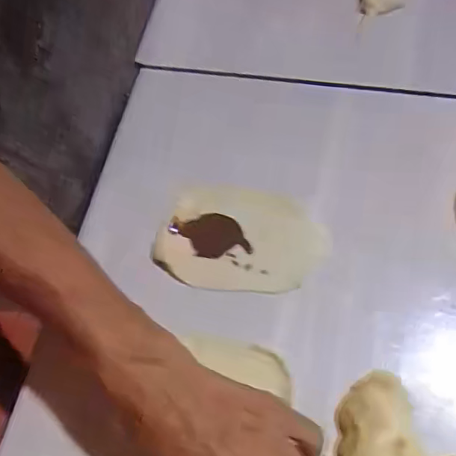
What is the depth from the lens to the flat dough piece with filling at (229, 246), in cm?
43.9
